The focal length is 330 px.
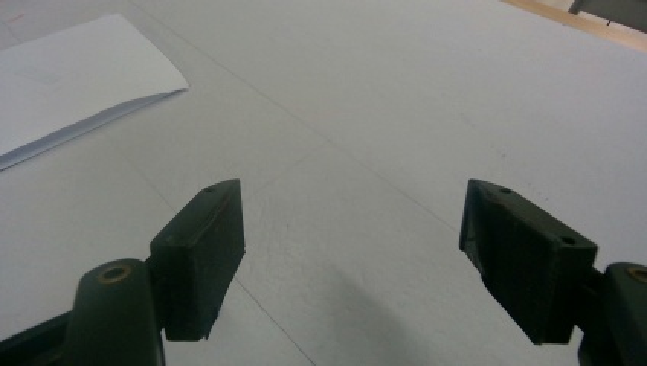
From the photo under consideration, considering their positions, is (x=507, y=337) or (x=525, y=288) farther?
(x=507, y=337)

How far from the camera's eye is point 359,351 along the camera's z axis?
129 millimetres

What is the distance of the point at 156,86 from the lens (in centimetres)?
21.4

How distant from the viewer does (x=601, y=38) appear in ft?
1.00

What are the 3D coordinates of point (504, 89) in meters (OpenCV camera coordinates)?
(0.137, -0.071, 0.250)

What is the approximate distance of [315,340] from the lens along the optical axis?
0.426ft

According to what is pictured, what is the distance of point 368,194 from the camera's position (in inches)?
6.96

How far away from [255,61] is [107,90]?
10.0 centimetres

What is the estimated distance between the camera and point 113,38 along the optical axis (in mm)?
238

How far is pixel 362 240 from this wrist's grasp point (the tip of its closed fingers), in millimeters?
53

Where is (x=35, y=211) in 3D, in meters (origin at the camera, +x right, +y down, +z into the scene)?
(-0.135, 0.013, 0.155)

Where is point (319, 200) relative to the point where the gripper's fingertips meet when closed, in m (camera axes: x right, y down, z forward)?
(-0.010, 0.003, 0.059)

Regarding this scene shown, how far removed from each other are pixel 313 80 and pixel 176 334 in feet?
0.65

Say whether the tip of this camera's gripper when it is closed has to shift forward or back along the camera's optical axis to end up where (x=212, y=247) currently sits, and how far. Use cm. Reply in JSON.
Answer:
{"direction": "back", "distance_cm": 3.5}

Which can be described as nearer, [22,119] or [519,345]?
[519,345]

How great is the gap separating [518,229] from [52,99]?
0.802 ft

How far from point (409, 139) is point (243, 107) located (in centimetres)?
10.7

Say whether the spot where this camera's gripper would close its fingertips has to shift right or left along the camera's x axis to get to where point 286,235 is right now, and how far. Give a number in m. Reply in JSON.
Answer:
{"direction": "left", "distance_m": 0.026}

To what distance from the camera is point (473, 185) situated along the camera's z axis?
9.5cm

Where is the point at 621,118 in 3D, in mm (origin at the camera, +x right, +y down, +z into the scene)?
(215, -46, 237)

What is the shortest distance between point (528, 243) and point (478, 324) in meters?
0.08

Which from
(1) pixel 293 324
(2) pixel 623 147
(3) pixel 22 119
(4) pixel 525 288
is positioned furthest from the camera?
(2) pixel 623 147

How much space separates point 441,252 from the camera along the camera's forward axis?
15.9 centimetres

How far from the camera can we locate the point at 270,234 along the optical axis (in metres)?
0.16

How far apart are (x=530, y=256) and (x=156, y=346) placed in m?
0.08

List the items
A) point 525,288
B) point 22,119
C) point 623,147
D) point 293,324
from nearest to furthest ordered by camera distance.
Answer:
point 525,288
point 293,324
point 22,119
point 623,147
